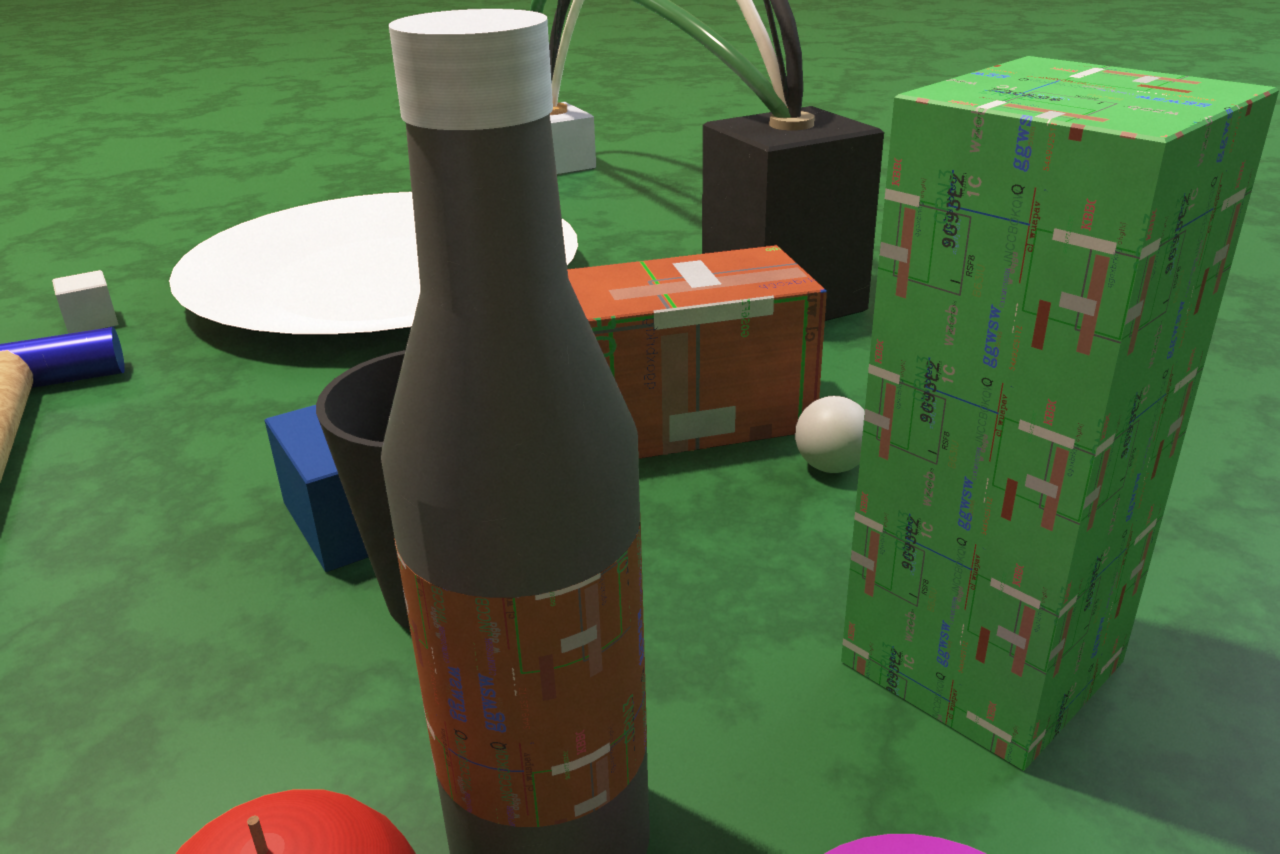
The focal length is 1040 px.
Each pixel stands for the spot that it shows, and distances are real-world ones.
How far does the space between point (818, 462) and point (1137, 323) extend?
221mm

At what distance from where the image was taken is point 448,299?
0.21m

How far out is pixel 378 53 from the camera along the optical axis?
4.809 ft

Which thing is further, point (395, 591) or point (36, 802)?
point (395, 591)

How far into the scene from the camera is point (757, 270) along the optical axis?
503 mm

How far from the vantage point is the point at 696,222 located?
800 mm

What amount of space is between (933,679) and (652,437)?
194 millimetres

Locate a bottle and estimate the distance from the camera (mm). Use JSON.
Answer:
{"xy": [512, 467], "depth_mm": 218}

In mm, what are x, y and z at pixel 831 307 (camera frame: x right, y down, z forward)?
(116, -72, 629)

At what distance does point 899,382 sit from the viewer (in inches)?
12.16

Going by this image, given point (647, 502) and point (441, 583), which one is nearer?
point (441, 583)

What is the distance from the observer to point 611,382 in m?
0.24

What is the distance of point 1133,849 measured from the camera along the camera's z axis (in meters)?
0.30

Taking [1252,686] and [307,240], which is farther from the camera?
[307,240]

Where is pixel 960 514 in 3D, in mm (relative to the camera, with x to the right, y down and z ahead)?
(96, 26, 310)

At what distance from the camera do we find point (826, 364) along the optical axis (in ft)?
1.91

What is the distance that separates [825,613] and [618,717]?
6.10 inches

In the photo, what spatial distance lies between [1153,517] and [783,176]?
30.4 centimetres
